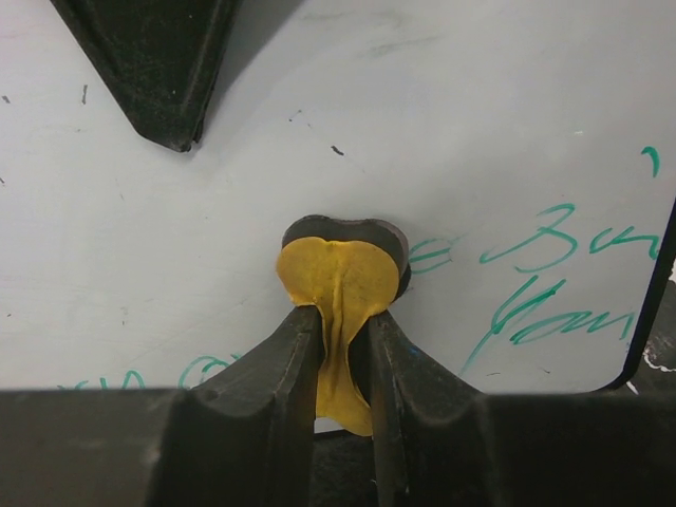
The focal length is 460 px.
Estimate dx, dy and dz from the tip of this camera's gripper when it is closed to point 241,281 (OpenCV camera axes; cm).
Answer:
(-3.3, -1.0, 0.2)

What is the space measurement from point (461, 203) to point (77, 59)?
103 mm

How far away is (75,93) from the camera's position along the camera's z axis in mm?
109

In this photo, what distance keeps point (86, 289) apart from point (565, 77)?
0.510 ft

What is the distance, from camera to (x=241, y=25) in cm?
10.0

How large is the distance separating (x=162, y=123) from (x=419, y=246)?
8.1 centimetres

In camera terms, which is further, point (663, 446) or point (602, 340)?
point (602, 340)

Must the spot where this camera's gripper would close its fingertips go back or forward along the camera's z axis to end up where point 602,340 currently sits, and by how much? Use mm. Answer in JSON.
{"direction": "forward", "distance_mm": 27}

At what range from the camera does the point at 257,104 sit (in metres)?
0.112

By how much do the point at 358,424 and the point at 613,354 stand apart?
0.383 ft

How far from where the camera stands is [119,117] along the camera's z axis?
11.4cm

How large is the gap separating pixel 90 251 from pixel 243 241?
48mm

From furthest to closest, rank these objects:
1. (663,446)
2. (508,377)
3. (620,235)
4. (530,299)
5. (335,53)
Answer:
(508,377) > (530,299) > (620,235) > (335,53) > (663,446)

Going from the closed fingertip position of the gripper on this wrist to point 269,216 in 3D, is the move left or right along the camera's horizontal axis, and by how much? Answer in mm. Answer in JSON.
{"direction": "left", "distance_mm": 21}

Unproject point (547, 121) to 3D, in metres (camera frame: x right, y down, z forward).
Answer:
(0.054, -0.034, 0.115)

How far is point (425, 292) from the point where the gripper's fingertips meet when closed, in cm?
3.0

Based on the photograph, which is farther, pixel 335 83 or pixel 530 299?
pixel 530 299

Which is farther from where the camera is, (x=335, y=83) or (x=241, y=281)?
(x=241, y=281)

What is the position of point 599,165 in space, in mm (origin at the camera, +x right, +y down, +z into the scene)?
(72, -24, 124)

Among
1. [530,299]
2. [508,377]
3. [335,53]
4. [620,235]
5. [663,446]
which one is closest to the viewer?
[663,446]

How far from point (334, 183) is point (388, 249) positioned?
0.079 ft

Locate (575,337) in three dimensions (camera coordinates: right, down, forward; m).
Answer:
(0.093, 0.033, 0.175)

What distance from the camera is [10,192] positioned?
12.7 cm

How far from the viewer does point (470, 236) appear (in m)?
0.140

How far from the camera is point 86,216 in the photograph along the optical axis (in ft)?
0.437

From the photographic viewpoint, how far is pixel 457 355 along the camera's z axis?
0.596 ft

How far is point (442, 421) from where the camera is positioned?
0.038m
